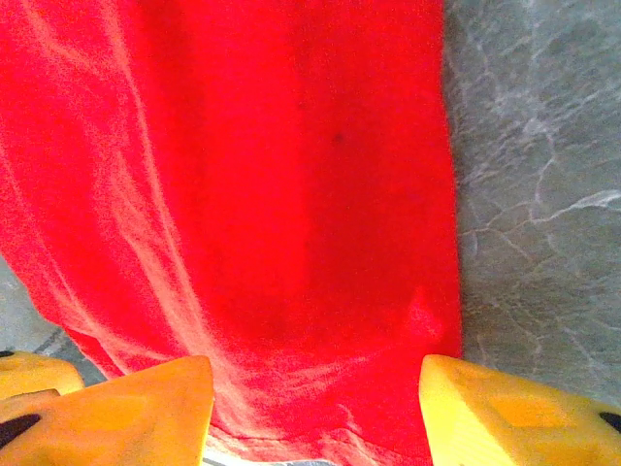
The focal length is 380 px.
Comparing how far the surface at (x=597, y=163) and the surface at (x=35, y=130) are from the camera, the nearer is the surface at (x=597, y=163).
